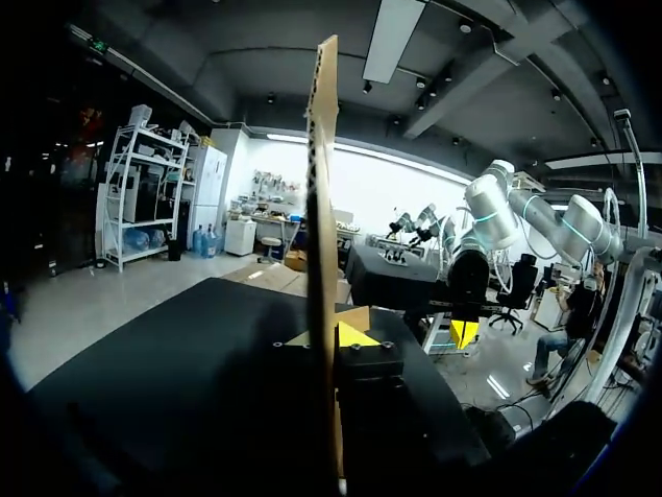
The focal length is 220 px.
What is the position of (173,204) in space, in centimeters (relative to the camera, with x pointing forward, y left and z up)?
(278.3, 248.8, 68.5)

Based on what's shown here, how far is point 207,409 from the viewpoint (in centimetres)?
20.9

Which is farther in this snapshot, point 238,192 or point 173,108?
point 238,192

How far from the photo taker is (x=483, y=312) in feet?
0.960

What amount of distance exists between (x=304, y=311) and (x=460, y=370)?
1733 millimetres

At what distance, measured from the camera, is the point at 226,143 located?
4.059 metres

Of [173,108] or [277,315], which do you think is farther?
[173,108]

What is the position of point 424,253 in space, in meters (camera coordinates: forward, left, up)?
(4.131, -1.875, -0.099)

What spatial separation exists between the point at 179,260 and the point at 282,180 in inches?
115.19

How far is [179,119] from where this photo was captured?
2.941 meters

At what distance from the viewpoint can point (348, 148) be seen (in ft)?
15.329

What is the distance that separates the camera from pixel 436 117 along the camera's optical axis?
8.937 ft

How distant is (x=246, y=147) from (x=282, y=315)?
5.132m

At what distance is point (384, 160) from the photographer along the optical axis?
480.9cm

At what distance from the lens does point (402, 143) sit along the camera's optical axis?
13.655 ft

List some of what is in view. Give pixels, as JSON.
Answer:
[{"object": "lid", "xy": [325, 208]}]

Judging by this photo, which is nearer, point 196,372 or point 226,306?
point 196,372

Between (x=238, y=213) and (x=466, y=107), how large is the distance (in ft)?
15.313
